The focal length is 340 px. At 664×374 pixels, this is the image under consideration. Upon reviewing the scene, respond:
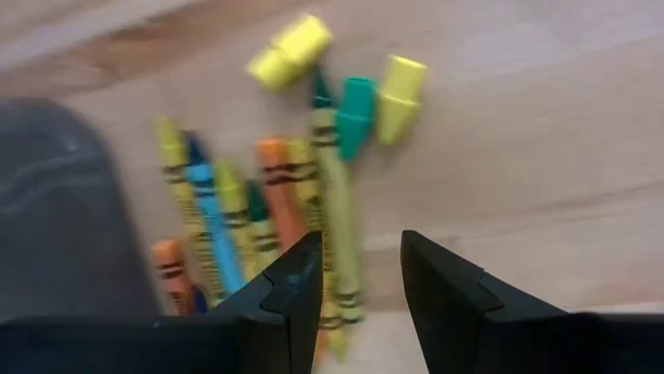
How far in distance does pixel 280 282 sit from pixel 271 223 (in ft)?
0.164

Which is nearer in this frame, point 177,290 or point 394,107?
point 394,107

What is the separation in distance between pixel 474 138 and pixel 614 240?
0.059 metres

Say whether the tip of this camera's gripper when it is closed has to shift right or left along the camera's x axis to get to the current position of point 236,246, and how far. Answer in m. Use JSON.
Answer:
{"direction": "left", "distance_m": 0.046}

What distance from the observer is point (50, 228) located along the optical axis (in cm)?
13.8

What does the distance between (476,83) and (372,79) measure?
0.030 m

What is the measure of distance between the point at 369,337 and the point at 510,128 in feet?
0.311

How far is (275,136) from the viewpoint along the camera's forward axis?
4.41 inches

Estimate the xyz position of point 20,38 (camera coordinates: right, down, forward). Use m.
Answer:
(-0.106, -0.051, 0.113)

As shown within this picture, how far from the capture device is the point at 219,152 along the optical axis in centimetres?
11.7

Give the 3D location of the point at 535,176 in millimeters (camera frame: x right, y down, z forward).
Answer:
(64, -4, 105)

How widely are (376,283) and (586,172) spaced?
0.078 metres

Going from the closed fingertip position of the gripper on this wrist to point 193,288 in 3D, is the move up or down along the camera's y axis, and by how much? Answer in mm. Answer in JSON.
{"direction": "down", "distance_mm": 21}

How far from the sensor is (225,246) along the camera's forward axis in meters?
0.122

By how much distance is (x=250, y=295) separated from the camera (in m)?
0.065

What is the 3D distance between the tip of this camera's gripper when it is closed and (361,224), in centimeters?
1.2

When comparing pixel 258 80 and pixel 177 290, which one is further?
pixel 177 290

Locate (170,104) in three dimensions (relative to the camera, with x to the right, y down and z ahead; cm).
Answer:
(-5.5, -2.9, 11.3)

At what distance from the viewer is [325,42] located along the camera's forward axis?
9.9 cm

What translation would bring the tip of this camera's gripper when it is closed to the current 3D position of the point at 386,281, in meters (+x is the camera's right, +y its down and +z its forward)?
(0.010, 0.015, 0.017)

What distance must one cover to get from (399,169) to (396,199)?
0.035ft

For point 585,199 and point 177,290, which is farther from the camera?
point 177,290

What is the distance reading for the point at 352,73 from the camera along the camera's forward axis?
10.2cm

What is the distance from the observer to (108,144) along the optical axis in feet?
0.401

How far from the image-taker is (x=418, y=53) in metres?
0.098
